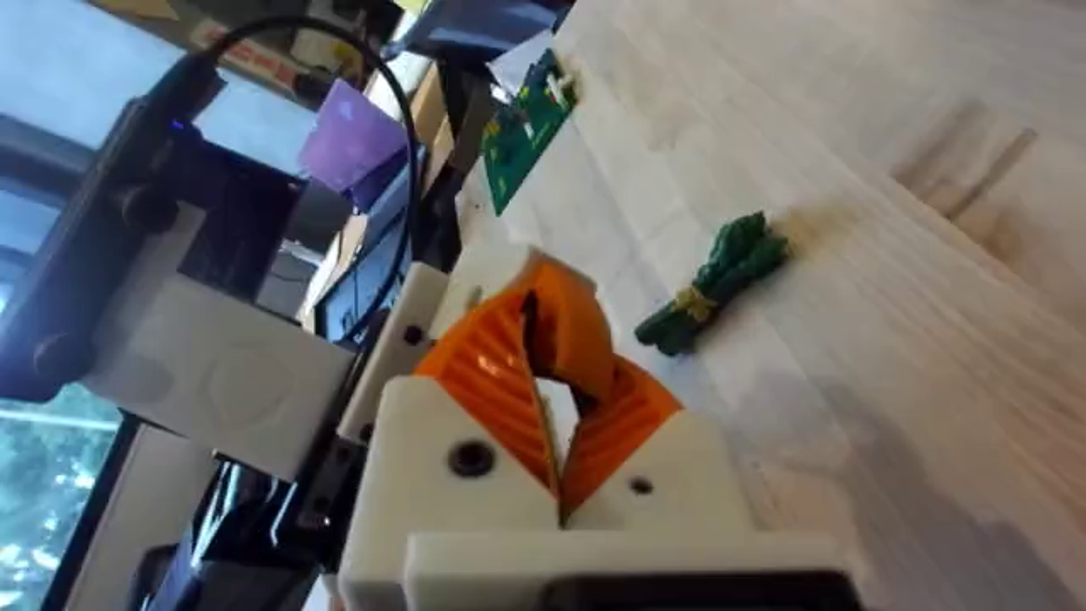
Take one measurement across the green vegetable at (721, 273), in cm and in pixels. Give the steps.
True size ≈ 9.8 cm
Edge pixels: (646, 345), (771, 227)
Apparent size = √((771 - 646)² + (345 - 227)²) = 172 px
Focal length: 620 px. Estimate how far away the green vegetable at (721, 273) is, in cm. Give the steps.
Depth = focal length · true size / apparent size = 620 · 9.8 / 172 = 35.3 cm
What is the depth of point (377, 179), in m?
1.62
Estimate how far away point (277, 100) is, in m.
3.13
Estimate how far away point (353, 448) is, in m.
0.24
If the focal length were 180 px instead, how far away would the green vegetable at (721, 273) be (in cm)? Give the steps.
Depth = focal length · true size / apparent size = 180 · 9.8 / 172 = 10.3 cm
